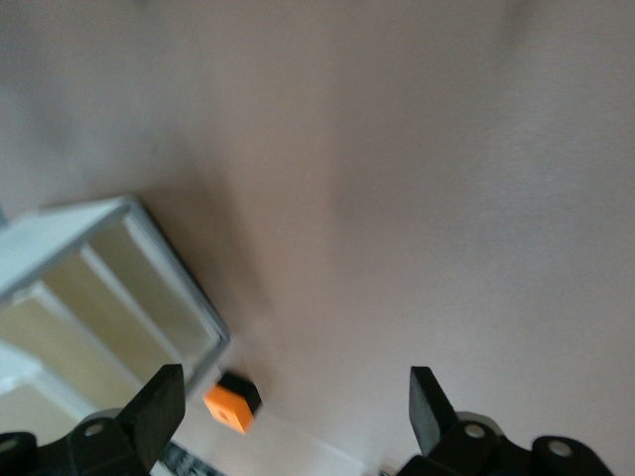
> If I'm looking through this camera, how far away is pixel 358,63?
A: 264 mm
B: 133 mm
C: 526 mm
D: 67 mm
A
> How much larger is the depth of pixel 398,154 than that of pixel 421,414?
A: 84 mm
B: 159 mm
B
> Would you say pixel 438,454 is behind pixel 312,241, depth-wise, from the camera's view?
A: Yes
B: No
B
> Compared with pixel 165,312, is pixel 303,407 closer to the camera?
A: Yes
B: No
B
